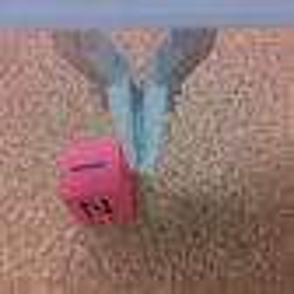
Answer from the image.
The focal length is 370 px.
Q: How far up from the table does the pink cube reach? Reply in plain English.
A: Its top is 0.04 m up.
